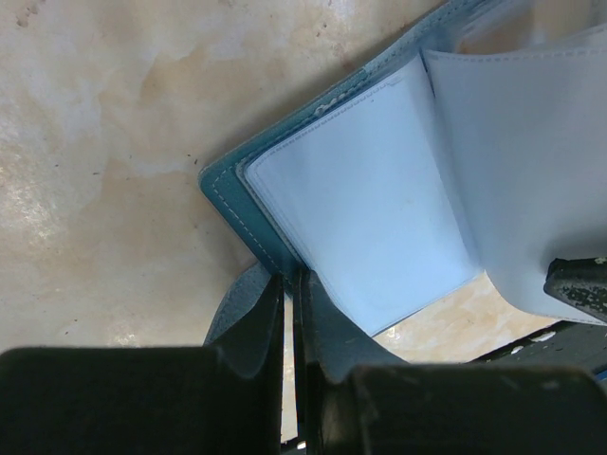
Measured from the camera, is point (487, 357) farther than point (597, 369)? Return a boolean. False
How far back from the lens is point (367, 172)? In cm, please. 13.2 cm.
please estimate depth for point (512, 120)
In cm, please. 10.7 cm.
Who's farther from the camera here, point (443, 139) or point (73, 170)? Point (443, 139).
